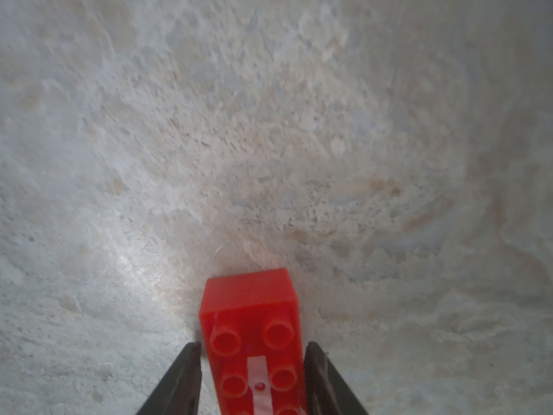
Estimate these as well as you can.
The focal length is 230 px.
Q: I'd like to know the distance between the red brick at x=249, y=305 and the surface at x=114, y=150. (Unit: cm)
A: 6.6
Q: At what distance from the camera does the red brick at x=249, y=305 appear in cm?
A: 7.1
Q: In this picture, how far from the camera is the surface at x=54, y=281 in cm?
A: 8.0
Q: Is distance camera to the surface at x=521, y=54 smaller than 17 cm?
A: yes
